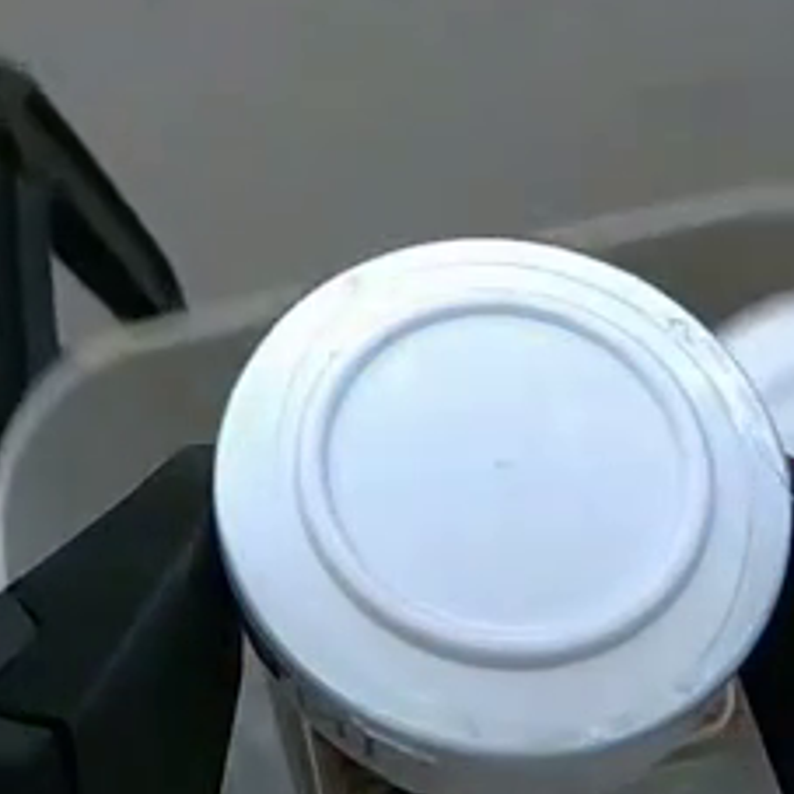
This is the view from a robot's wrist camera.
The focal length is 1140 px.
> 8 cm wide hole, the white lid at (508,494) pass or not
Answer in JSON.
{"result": true}
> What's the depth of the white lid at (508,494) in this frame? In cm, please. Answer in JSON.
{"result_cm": 8.7}
